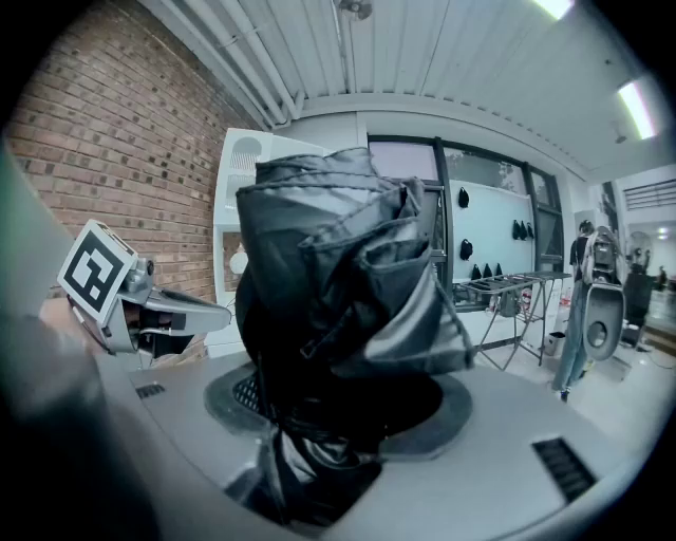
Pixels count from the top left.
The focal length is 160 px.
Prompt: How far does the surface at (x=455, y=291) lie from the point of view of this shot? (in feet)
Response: The depth is 5.5 ft.

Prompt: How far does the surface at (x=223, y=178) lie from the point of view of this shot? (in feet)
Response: The depth is 2.4 ft.

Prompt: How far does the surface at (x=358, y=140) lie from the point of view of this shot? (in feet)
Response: The depth is 4.4 ft.

